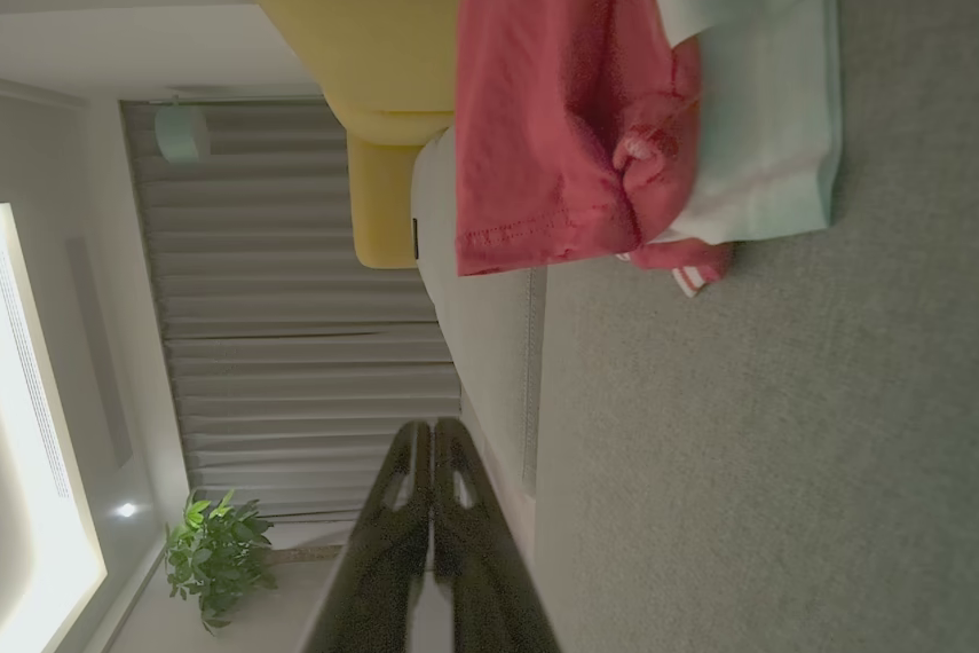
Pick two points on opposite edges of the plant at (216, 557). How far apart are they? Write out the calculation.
Real size: about 74.0 cm
Edges: (170, 593), (264, 520)
Size in pixels = sqrt((264 - 170)^2 + (593 - 520)^2) = 119 px
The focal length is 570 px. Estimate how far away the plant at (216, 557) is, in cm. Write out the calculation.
Depth = focal length * real size / size in pixels = 570 * 74.0 / 119 = 354.5 cm
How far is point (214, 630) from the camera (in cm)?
339.0
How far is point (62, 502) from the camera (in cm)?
314.6
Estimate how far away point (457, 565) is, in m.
0.074
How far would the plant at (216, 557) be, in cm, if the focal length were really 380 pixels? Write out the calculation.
Depth = focal length * real size / size in pixels = 380 * 74.0 / 119 = 236.3 cm
